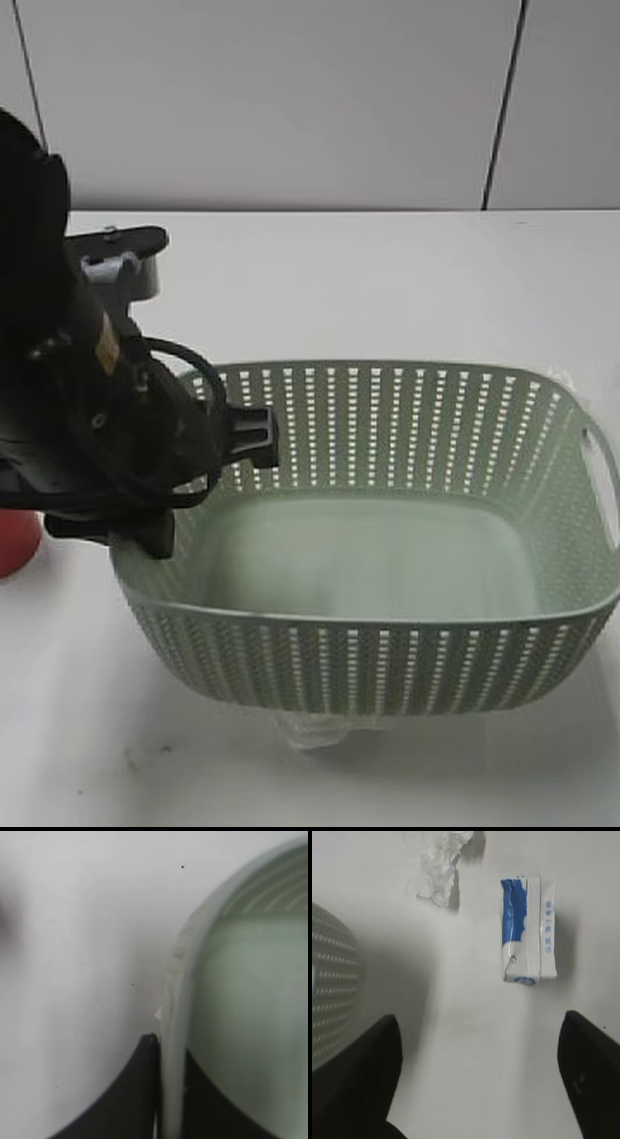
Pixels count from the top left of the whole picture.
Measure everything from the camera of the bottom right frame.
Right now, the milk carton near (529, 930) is 3.1in from the gripper tips.
